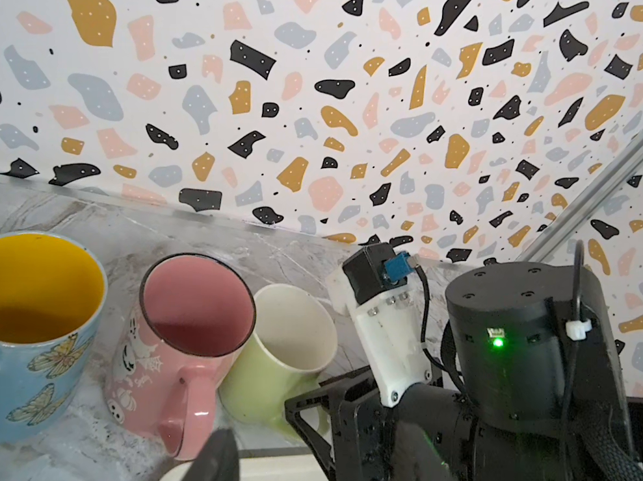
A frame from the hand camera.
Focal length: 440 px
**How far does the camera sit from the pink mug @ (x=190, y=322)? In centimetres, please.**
37.4 cm

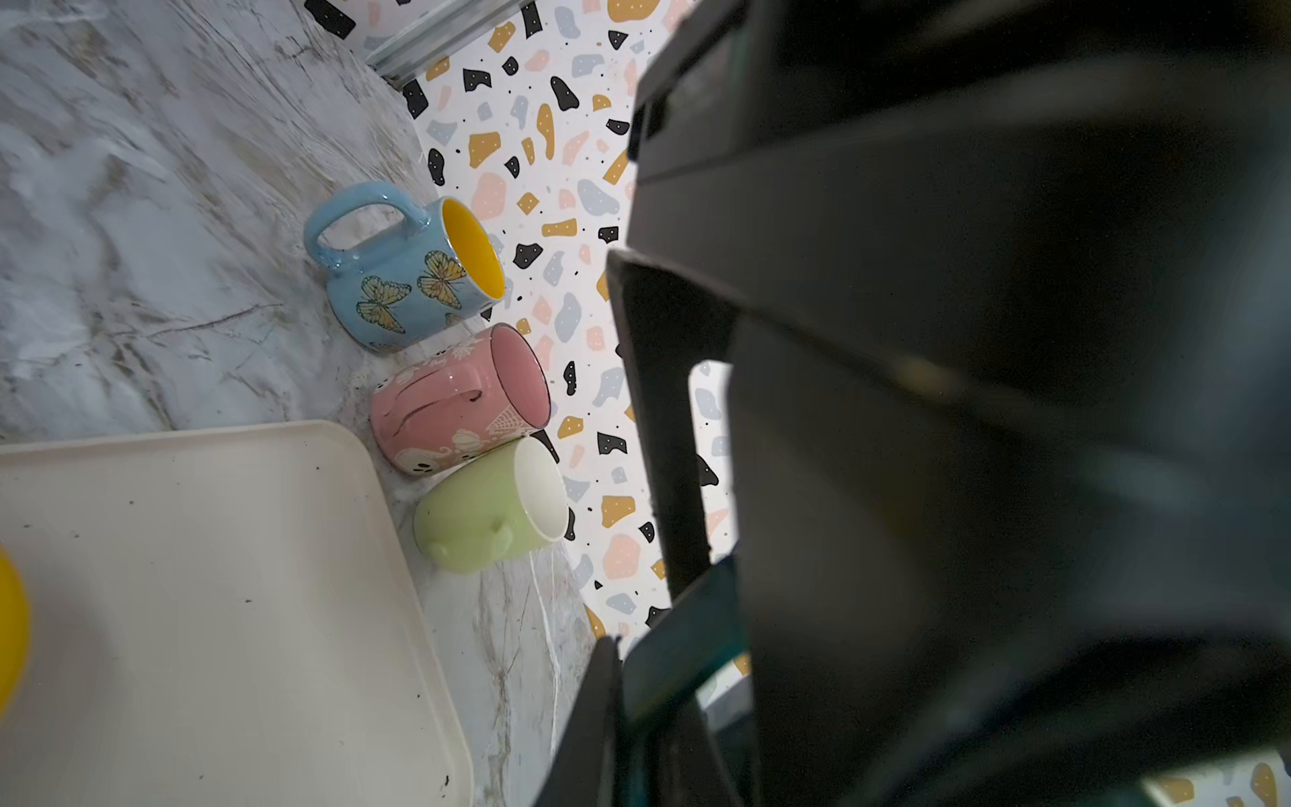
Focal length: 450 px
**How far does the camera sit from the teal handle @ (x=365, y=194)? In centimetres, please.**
30.5 cm

